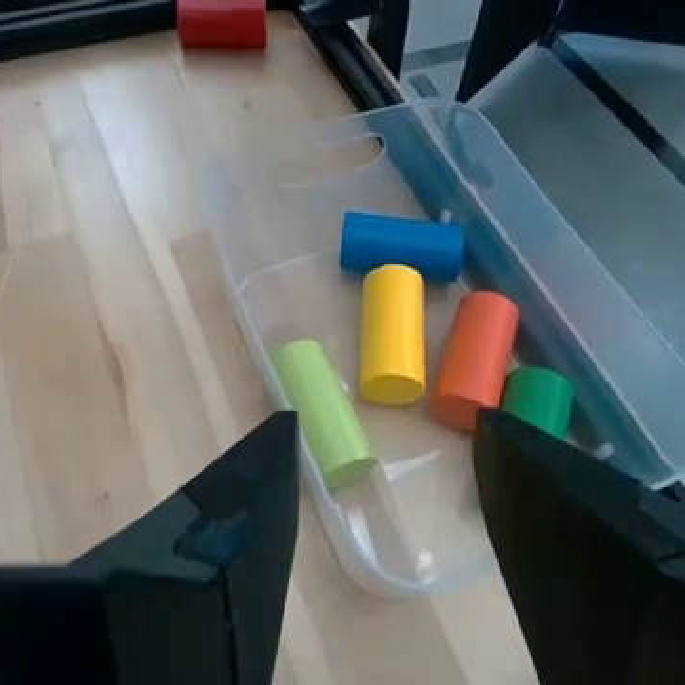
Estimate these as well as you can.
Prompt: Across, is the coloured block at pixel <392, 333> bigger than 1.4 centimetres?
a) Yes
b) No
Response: a

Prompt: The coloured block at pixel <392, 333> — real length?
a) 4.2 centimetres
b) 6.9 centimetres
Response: b

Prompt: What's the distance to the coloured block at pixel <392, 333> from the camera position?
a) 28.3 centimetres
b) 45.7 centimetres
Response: a

